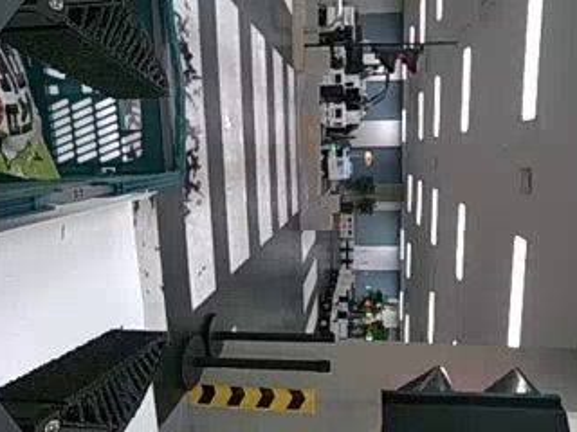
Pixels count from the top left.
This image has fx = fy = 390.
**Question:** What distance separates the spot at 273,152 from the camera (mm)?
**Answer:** About 4759 mm.

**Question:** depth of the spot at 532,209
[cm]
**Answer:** It's about 355.3 cm away.

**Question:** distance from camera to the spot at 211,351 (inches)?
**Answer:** Close to 110.4 in.

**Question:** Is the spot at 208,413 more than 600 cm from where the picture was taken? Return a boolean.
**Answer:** false

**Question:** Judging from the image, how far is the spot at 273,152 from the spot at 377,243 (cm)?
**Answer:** Best guess: 913.1 cm.

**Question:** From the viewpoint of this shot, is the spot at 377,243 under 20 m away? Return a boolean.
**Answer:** true

